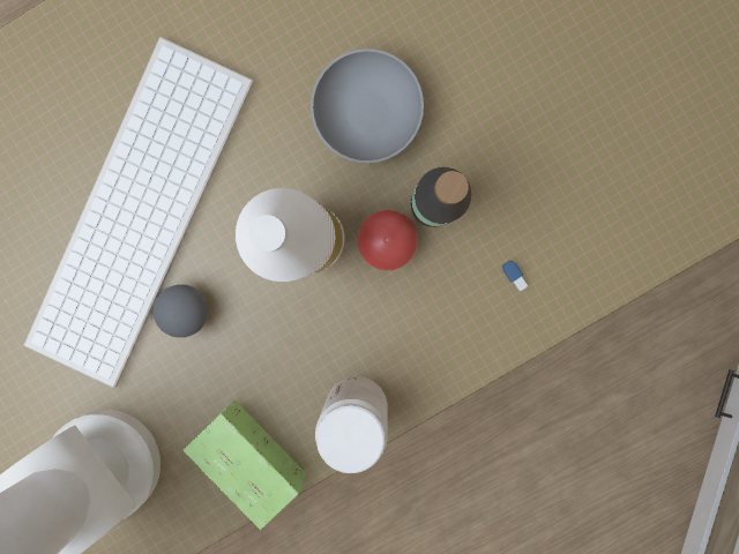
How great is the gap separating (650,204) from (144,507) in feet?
2.51

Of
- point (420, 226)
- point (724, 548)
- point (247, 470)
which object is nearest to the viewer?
point (247, 470)

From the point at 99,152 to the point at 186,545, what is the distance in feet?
1.73

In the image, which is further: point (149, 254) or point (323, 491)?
point (323, 491)

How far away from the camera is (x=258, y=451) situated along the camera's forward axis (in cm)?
79.1

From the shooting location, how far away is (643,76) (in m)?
0.83

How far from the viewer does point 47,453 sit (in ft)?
2.33

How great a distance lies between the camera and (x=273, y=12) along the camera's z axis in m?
0.84

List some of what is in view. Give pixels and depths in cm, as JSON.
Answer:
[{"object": "bowl", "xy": [367, 105], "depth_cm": 83.7}, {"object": "jar", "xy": [352, 425], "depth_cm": 70.4}, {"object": "ball", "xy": [180, 311], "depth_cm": 79.3}, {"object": "bottle", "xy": [440, 196], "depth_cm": 61.4}]

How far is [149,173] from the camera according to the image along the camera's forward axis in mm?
835

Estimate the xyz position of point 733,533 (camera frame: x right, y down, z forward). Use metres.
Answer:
(0.850, 0.599, 1.538)

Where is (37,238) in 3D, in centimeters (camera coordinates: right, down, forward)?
(-43.3, -5.0, 85.9)

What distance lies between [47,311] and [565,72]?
0.73 metres

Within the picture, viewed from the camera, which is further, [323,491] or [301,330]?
[323,491]

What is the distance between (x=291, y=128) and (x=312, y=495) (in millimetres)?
1098

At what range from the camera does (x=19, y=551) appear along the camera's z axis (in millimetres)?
536

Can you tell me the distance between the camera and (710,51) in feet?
2.71

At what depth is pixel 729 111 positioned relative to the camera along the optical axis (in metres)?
0.83
